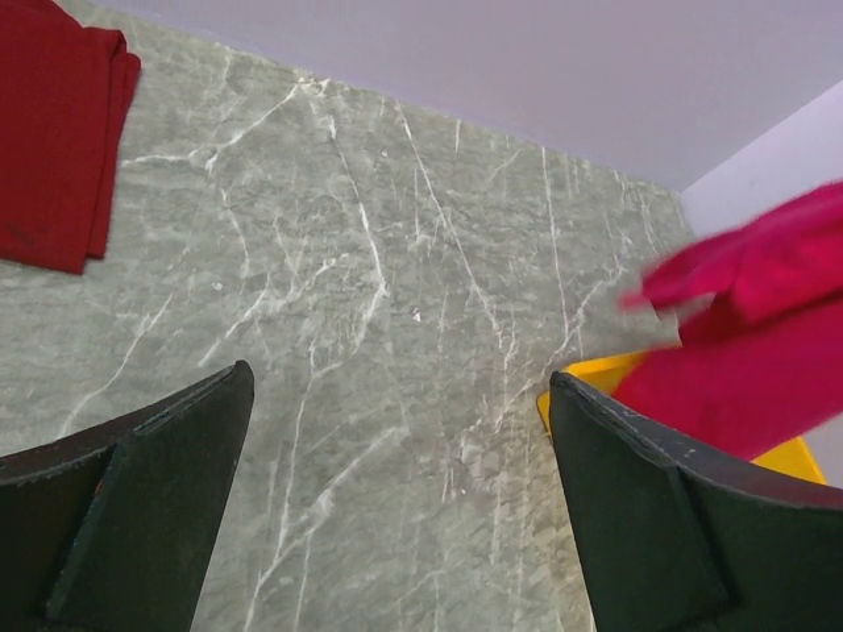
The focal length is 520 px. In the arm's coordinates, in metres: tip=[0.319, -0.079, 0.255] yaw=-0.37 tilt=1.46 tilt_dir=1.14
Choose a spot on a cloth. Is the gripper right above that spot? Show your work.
Cloth: pixel (69, 75)
Where the gripper would land: (222, 520)
Offset right in the picture ≈ -0.182 m
Offset up in the picture ≈ 0.287 m
Picture right, in the arm's axes = (cos(yaw), sin(yaw)) = (cos(-0.37), sin(-0.37)) = (0.932, -0.362)
Picture up, in the arm's axes = (-sin(yaw), cos(yaw)) = (0.362, 0.932)
Move = offset right × picture right + offset up × picture up = -0.182 × (0.932, -0.362) + 0.287 × (0.362, 0.932) = (-0.066, 0.333) m
New position = tip + move = (0.319, -0.079) + (-0.066, 0.333) = (0.253, 0.254) m
Length of the move = √((-0.066)² + 0.333²) = 0.339 m
Lined up (within 0.02 m)? 0.339 ≥ 0.02, so no
